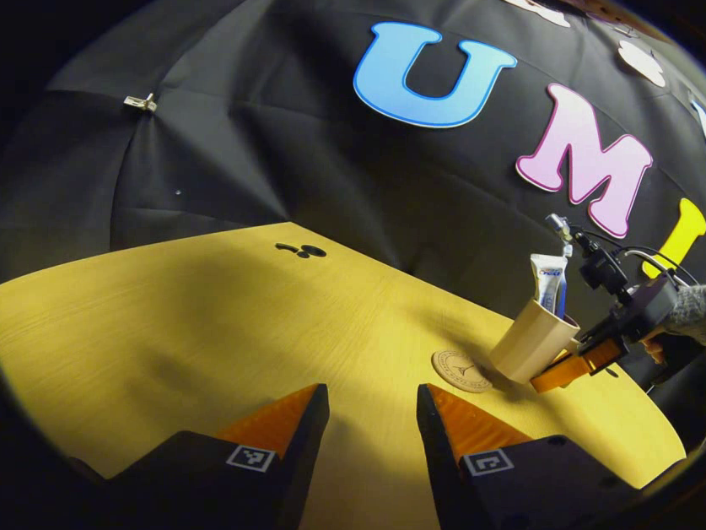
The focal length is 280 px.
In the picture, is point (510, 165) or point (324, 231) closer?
point (510, 165)

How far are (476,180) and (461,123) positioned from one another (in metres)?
0.14

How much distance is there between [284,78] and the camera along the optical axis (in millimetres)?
496

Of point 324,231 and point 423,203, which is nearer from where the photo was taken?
point 423,203

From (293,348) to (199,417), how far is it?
126 mm

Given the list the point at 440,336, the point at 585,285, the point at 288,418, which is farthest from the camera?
the point at 585,285

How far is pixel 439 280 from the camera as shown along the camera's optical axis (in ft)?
2.07

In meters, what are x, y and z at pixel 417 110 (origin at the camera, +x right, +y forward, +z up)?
(0.122, 0.458, 0.361)

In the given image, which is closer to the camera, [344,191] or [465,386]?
[465,386]

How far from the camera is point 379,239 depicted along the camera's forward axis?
2.076ft

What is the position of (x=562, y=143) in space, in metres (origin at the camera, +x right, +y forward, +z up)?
(0.433, 0.388, 0.300)

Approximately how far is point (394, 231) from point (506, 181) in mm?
284

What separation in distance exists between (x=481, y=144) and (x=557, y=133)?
0.19 m

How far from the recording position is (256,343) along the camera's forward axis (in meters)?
0.23

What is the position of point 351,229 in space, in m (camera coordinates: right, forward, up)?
(-0.005, 0.646, 0.096)

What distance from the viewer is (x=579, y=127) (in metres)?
0.35

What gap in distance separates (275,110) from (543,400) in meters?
0.83

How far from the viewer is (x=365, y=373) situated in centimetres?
24.3

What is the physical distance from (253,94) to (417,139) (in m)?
0.43

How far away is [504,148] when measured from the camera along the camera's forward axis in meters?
0.44

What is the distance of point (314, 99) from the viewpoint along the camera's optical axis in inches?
20.06

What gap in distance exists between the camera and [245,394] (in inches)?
6.54

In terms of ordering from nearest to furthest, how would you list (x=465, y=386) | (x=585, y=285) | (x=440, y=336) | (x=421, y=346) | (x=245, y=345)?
(x=245, y=345) → (x=465, y=386) → (x=421, y=346) → (x=440, y=336) → (x=585, y=285)
